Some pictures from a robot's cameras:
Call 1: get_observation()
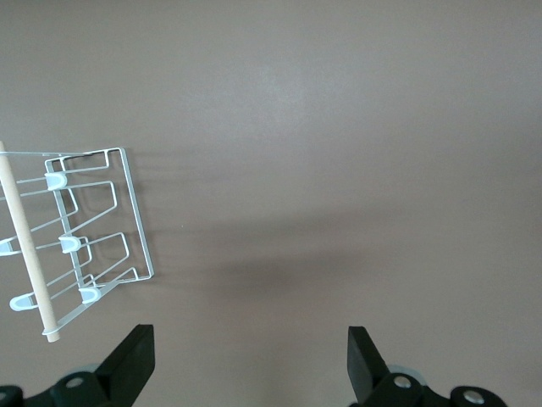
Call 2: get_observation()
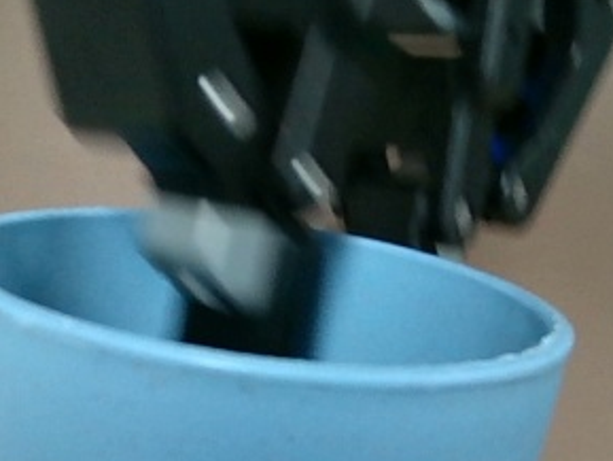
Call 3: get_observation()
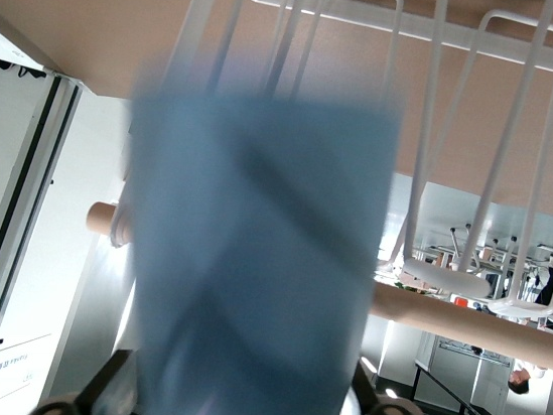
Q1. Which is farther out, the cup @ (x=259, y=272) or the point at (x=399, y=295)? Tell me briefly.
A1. The point at (x=399, y=295) sits farther back.

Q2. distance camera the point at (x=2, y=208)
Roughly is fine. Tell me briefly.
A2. Close to 57 centimetres.

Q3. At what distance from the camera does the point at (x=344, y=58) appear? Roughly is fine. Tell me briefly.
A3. It's 30 centimetres away.

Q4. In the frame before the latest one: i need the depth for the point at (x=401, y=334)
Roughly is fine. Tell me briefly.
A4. Estimated at 14 centimetres.

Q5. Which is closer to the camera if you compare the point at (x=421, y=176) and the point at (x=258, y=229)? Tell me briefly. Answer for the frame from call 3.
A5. It looks like the point at (x=258, y=229) is nearer.

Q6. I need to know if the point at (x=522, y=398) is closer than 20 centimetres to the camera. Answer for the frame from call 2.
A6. Yep.

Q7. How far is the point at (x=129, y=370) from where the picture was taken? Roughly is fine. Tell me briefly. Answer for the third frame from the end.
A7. That's 12 centimetres.

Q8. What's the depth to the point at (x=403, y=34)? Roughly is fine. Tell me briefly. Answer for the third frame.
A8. The camera is 24 centimetres from the point at (x=403, y=34).

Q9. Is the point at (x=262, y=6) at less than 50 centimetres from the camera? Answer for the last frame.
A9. Yep.

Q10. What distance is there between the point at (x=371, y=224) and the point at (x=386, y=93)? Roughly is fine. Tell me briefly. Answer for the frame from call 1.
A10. About 21 centimetres apart.

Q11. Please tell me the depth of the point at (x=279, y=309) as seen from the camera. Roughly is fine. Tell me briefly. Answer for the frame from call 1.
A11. It's roughly 58 centimetres from the lens.

